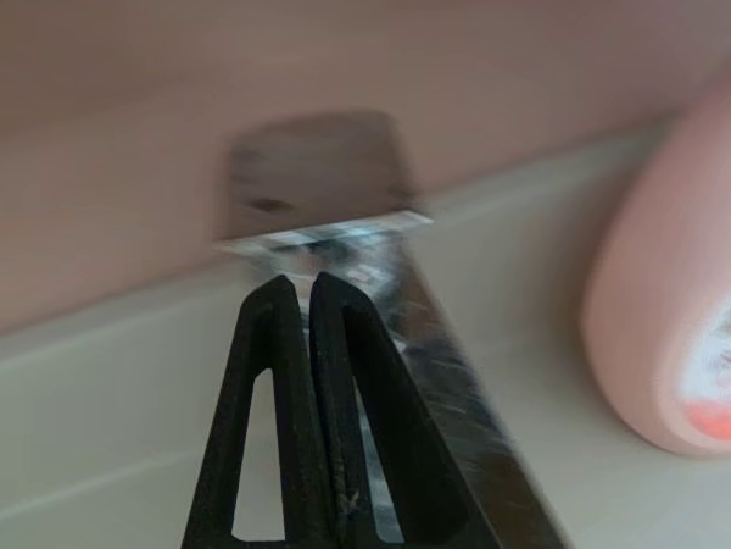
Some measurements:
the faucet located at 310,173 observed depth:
18 centimetres
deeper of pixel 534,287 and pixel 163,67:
pixel 534,287
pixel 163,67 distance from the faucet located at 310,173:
6 centimetres
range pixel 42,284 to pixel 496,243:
16 centimetres
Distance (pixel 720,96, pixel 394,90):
9 centimetres
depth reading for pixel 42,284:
24 centimetres
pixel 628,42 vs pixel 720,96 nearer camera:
pixel 720,96
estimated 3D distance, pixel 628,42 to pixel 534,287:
9 centimetres
